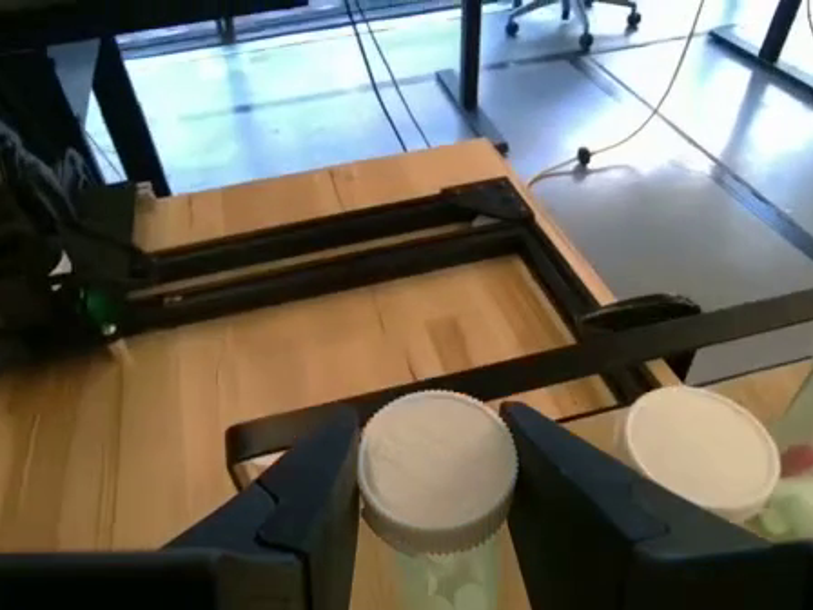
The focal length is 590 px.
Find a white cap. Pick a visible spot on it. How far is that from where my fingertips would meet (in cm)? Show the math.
Where the fingertips would meet: at (436, 427), depth ≈ 10.9 cm
White cap: at (436, 451), depth ≈ 9.2 cm
Ahead = object depth - fingertip depth = 9.2 - 10.9 = -1.7 cm
Right of the fingertips ≈ -0.2 cm
Down from the fingertips ≈ 0.1 cm
Straight-line distance = √(ahead² + right² + down²) = √((-1.7)² + (-0.2)² + 0.1²) = 1.7 cm
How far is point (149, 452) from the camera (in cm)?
36.3
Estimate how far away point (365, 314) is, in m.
0.438
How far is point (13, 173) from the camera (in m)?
0.348
